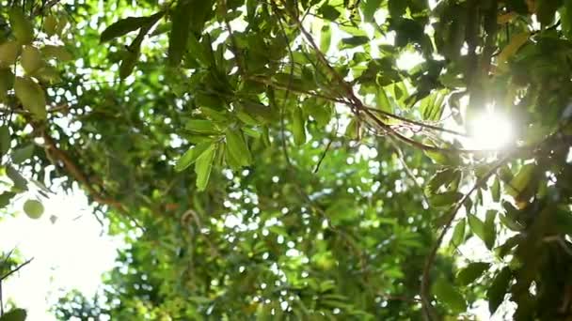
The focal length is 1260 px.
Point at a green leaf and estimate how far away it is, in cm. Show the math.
Position in the image: (123, 27)
Edge pixels: (100, 38), (149, 17)
Span in pixels = sqrt((149 - 100)**2 + (38 - 17)**2) = 53 px
Physical span ~ 7.6 cm
Distance = focal length * physical span / span in pixels = 1260 * 7.6 / 53 = 180.7 cm
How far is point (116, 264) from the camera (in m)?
3.91
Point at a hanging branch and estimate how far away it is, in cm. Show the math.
Position in the image: (82, 176)
Edge pixels: (32, 123), (144, 231)
Span in pixels = sqrt((144 - 32)**2 + (231 - 123)**2) = 156 px
Physical span ~ 38.0 cm
Distance = focal length * physical span / span in pixels = 1260 * 38.0 / 156 = 306.9 cm
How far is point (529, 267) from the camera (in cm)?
130.2
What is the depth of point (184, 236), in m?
3.43
